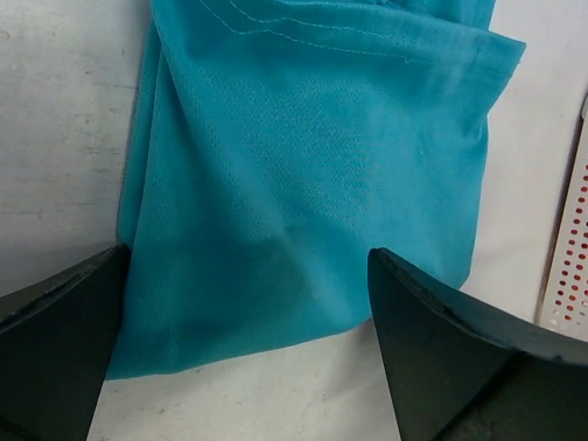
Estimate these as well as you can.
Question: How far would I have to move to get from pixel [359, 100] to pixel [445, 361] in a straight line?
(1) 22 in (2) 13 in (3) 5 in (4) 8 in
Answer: 3

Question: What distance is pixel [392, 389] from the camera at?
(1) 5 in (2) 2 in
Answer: 1

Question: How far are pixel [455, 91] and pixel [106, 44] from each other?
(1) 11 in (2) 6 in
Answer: 2

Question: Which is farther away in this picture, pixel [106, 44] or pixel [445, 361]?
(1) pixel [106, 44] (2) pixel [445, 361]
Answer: 1

